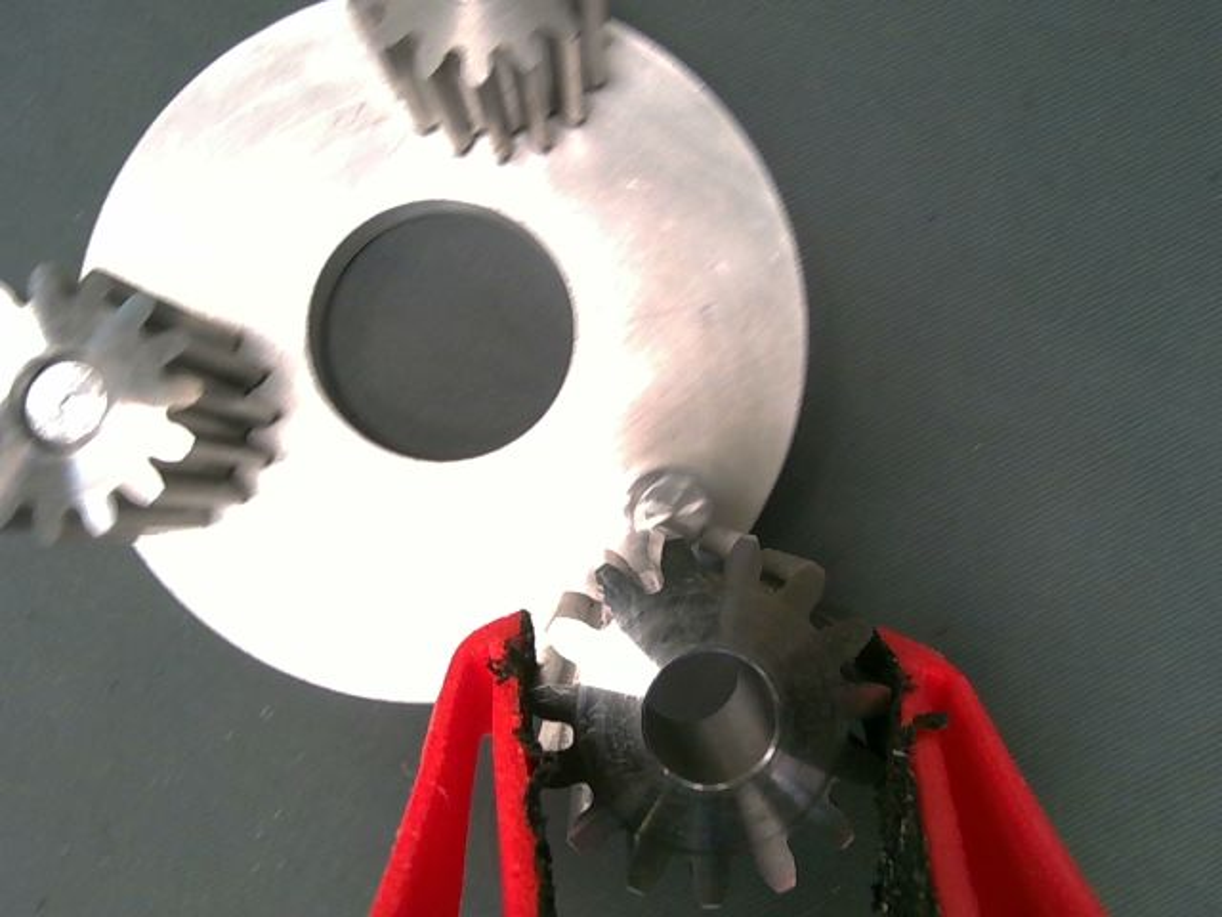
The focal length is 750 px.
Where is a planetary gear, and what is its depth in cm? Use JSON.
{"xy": [134, 415], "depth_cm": 10.9}
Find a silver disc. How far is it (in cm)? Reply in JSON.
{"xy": [367, 554], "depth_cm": 13.5}
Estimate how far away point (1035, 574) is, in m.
0.14
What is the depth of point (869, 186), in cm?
14.8
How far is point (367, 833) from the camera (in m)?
0.14
